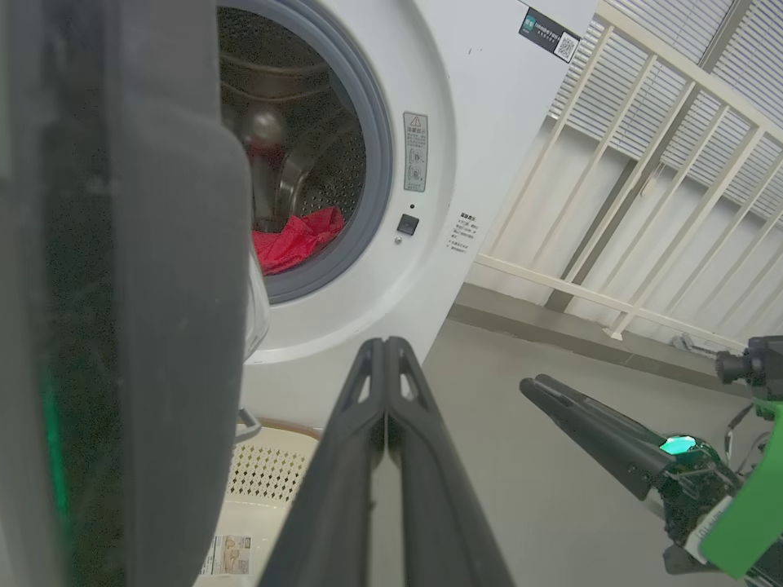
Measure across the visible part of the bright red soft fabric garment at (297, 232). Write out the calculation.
Actual span ~ 6.0 cm
Endpoints: (291, 216), (307, 257)
Span in pixels = sqrt((307 - 291)**2 + (257 - 216)**2) = 44 px
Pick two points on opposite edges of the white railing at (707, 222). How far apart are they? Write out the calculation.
Actual span ~ 73.5 cm
Endpoints: (653, 322), (765, 116)
Span in pixels = sqrt((765 - 653)**2 + (322 - 116)**2) = 234 px
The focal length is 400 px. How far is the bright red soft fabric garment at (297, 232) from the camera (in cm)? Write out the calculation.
Depth = focal length * actual span / span in pixels = 400 * 6.0 / 44 = 54.5 cm
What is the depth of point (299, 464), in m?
0.557
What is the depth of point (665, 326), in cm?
148.7
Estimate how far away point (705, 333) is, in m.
1.515
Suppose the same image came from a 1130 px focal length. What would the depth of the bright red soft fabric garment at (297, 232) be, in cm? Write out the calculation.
Depth = focal length * actual span / span in pixels = 1130 * 6.0 / 44 = 154.1 cm
